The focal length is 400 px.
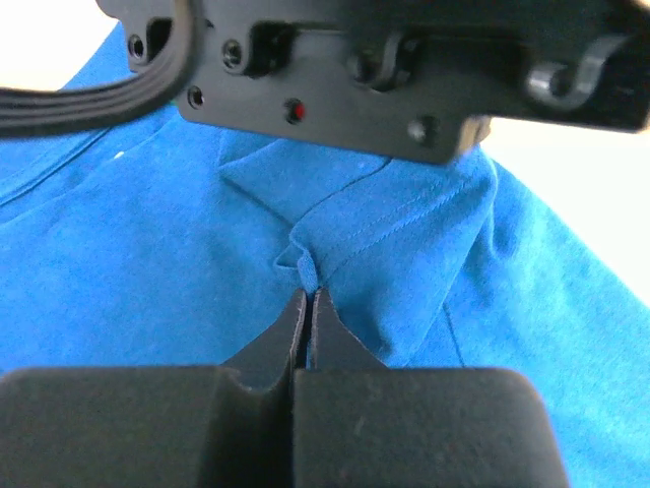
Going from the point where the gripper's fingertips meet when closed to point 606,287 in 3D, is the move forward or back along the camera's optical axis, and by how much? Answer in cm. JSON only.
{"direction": "forward", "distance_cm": 2.2}

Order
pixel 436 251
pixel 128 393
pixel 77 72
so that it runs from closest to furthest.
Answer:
pixel 128 393 → pixel 436 251 → pixel 77 72

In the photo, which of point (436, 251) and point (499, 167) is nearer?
point (436, 251)

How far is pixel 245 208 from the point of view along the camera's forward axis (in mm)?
162

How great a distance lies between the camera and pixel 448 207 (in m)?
0.144

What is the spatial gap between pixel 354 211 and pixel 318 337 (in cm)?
6.5

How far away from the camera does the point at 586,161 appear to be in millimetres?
175

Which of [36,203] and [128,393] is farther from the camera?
[36,203]

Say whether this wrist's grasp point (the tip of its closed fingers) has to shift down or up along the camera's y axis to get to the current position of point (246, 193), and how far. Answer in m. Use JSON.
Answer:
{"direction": "up", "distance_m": 0.041}

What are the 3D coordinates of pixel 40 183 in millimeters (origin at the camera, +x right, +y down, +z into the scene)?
(-118, -26, 162)

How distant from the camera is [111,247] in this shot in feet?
0.528

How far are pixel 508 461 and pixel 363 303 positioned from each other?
0.119m

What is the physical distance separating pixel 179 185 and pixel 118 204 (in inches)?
1.03

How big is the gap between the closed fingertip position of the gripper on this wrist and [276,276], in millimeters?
19

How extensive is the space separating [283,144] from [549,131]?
11.8 cm

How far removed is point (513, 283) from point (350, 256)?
0.219 feet

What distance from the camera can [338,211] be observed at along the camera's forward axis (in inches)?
6.01

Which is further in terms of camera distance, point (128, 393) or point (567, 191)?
point (567, 191)

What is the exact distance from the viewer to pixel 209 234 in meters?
0.161

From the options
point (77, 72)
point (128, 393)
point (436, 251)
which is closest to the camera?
point (128, 393)

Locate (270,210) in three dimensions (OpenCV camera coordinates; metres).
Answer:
(-0.023, -0.014, 0.162)

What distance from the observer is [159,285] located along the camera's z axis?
16.1 cm

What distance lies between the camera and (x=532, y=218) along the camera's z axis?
163mm

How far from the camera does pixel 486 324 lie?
15.9 cm

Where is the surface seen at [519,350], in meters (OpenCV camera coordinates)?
(0.078, 0.042, 0.161)

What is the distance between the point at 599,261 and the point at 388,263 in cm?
9.9

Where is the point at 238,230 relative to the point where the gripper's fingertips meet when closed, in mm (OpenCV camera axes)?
(-30, -26, 12)
